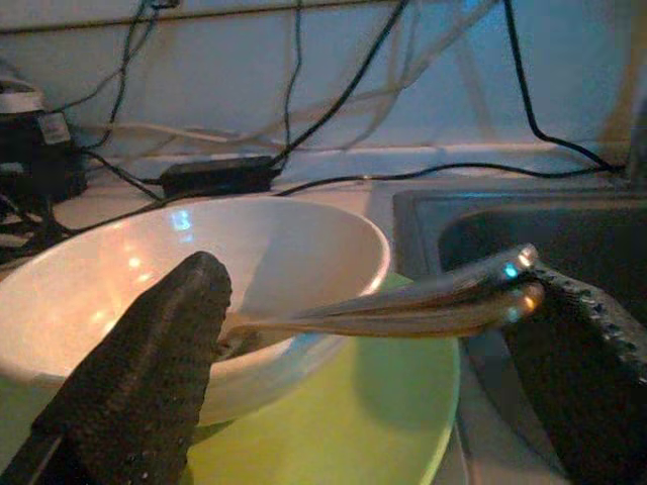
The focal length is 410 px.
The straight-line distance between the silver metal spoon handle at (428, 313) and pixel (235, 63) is 46.5 cm.
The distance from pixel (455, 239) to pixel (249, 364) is 31.9 cm.
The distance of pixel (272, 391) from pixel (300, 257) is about 12.1 cm.
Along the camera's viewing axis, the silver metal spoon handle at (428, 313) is 8.2 cm out.
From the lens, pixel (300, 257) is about 23.6 cm away.
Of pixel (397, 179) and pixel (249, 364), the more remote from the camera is pixel (397, 179).
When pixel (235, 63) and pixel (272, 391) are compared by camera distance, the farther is pixel (235, 63).
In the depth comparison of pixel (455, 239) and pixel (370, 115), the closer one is pixel (455, 239).
